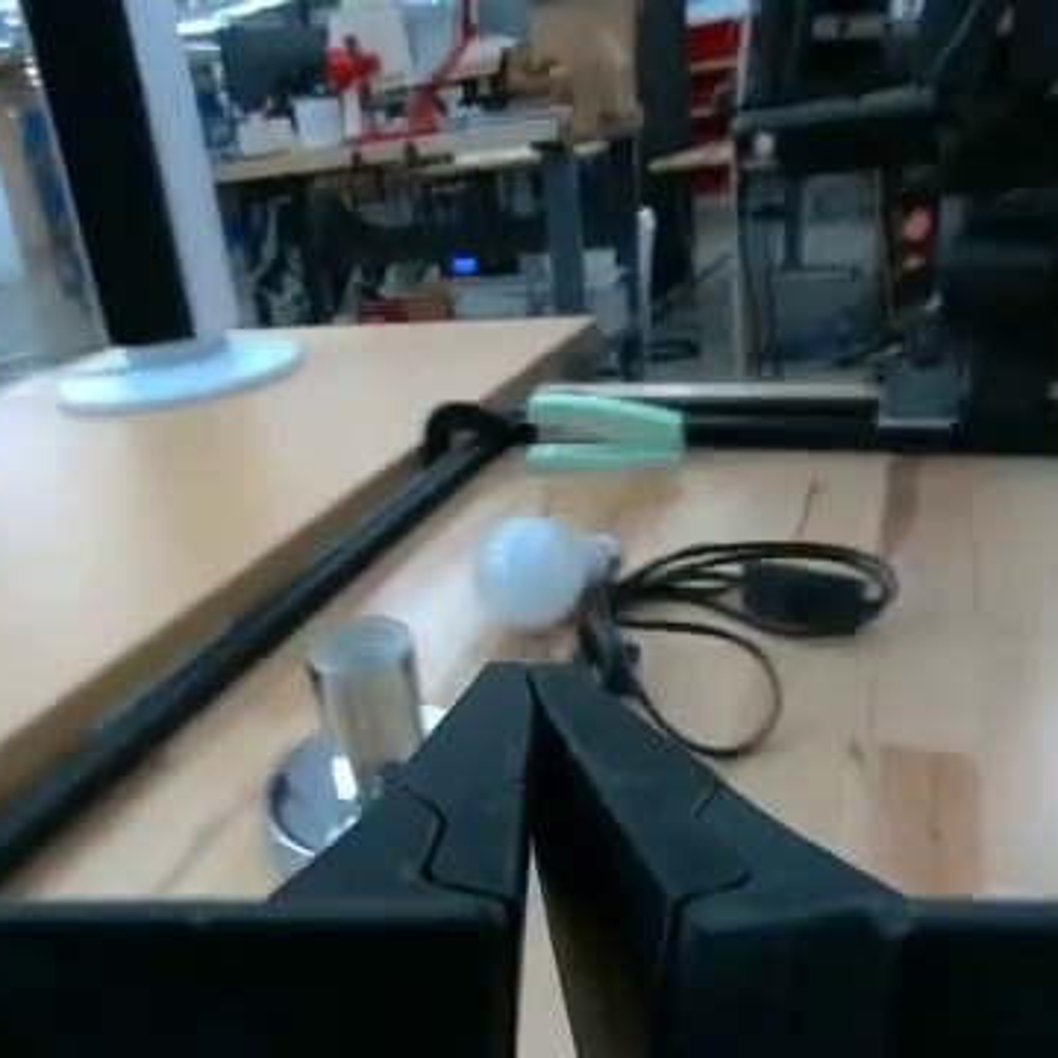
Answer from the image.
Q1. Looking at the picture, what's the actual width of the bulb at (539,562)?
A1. 0.058 meters

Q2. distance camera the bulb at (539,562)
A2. 0.486 meters

